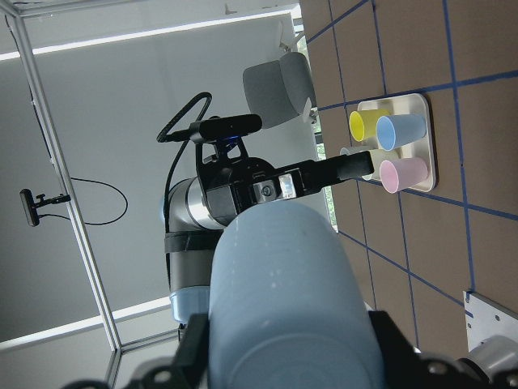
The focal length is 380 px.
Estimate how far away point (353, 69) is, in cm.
104.9
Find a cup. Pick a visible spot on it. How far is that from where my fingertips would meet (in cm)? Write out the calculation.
Where the fingertips would meet: at (288, 331), depth ≈ 16.0 cm
Cup: at (400, 174), depth ≈ 81.2 cm
Ahead = object depth - fingertip depth = 81.2 - 16.0 = 65.2 cm
Right of the fingertips ≈ 29.1 cm
Down from the fingertips ≈ -10.3 cm
Straight-line distance = √(ahead² + right² + down²) = √(65.2² + 29.1² + (-10.3)²) = 72.1 cm
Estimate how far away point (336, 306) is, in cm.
12.5
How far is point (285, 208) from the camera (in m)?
0.186
